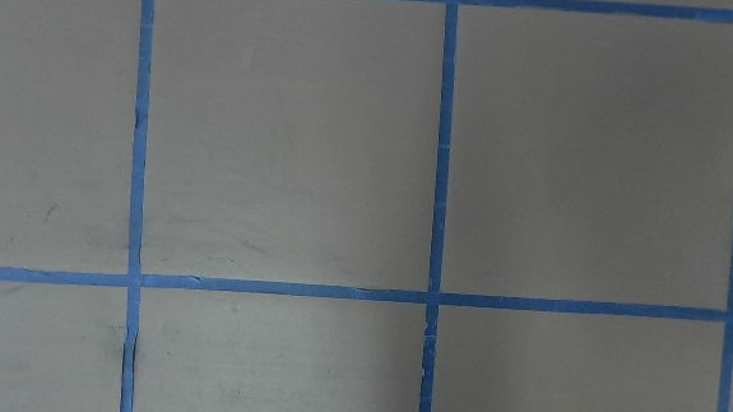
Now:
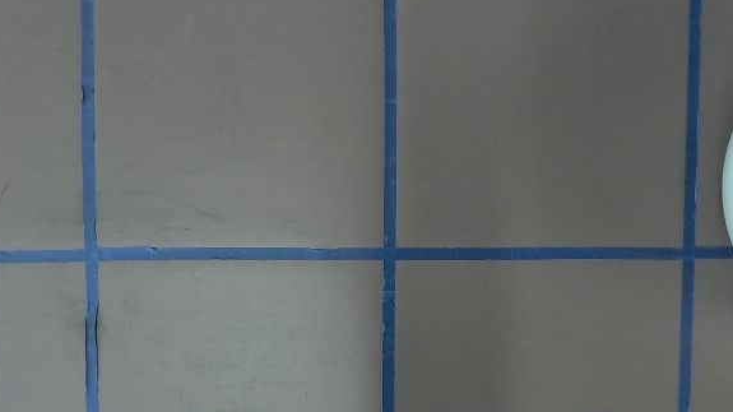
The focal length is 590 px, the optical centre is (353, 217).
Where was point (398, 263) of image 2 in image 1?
[441, 308]
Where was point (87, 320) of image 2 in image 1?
[125, 346]
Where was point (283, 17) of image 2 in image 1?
[342, 55]
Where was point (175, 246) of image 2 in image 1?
[218, 277]
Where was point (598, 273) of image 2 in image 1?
[640, 330]
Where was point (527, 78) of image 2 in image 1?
[582, 131]
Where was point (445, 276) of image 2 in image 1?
[487, 323]
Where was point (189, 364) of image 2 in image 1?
[225, 396]
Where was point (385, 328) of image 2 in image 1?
[424, 372]
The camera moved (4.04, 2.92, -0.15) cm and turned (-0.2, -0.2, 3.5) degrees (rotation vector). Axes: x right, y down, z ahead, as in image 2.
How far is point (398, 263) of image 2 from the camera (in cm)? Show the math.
Match in image 1: (441, 308)
Lens distortion: small
Without the rotation = (441, 308) rotated by (0.2, 0.2, -3.5) degrees = (448, 300)
Shift in x = 448 − 398 = 50 px
Pixels from centre = 448 − 353 = 95 px
Depth = (focal length × move right − pixels from centre × move ahead) / shift = (590 × 4.04 − 95 × (-0.15)) / 50 = (2383.6 − (-14.25)) / 50 = 2397.85 / 50 = 48.0 cm
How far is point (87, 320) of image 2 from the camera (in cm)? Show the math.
Match in image 1: (125, 346)
Lens distortion: small
Without the rotation = (125, 346) rotated by (0.2, 0.2, -3.5) degrees = (136, 357)
Shift in x = 136 − 87 = 49 px
Pixels from centre = 136 − 353 = -217 px
Depth = (focal length × move right − pixels from centre × move ahead) / shift = (590 × 4.04 − (-217) × (-0.15)) / 49 = (2383.6 − 32.55) / 49 = 2351.05 / 49 = 48.0 cm
